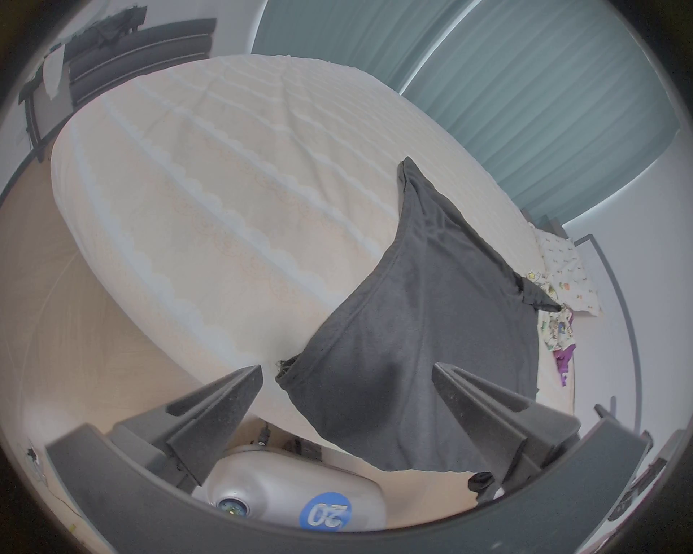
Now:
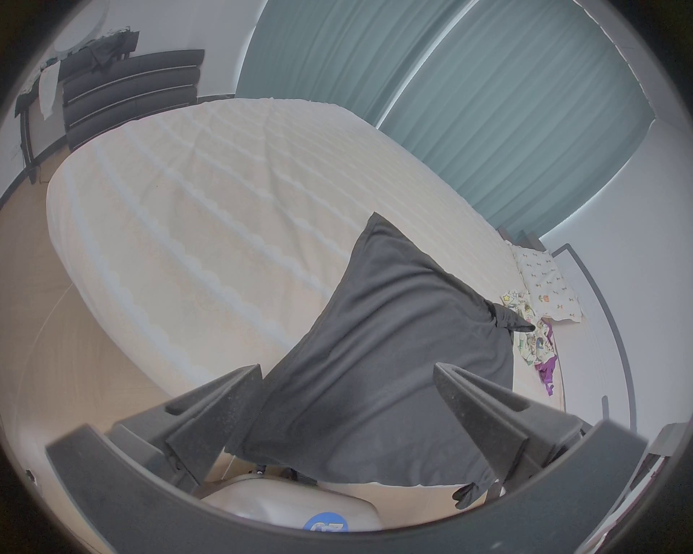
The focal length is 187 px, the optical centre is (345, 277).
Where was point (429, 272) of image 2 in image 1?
[459, 231]
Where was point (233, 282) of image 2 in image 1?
[237, 206]
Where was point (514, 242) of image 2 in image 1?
[537, 226]
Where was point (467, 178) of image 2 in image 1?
[491, 155]
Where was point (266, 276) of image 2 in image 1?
[277, 203]
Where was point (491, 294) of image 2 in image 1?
[518, 269]
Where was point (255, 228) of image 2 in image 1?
[269, 156]
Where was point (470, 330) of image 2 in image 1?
[500, 300]
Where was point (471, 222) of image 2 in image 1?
[497, 197]
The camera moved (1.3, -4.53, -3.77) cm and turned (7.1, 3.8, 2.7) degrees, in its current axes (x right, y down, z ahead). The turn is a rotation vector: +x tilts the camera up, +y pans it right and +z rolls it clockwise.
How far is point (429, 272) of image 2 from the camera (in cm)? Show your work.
In image 1: (459, 231)
Lens distortion: too large to triangulate
Depth ≈ 36.3 cm
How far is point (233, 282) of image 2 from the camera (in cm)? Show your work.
In image 1: (237, 206)
Lens distortion: too large to triangulate
Depth ≈ 18.2 cm
